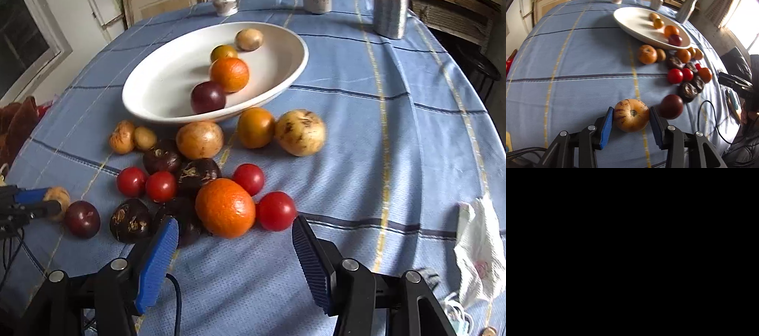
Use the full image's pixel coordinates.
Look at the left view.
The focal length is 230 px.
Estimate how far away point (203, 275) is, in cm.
16.1
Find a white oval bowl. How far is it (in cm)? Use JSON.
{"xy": [175, 76], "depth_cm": 32.3}
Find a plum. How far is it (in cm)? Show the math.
Pixel: (208, 96)
Edge pixels: (190, 100), (225, 94)
Size in pixels = sqrt((225 - 190)**2 + (100 - 94)**2) = 36 px
Real size ~ 3.7 cm
Distance from the camera = focal length * real size / size in pixels = 230 * 3.7 / 36 = 23.6 cm
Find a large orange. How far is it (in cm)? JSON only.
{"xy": [225, 208], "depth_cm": 14.8}
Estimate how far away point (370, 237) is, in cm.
14.3
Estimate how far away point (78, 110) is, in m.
0.37
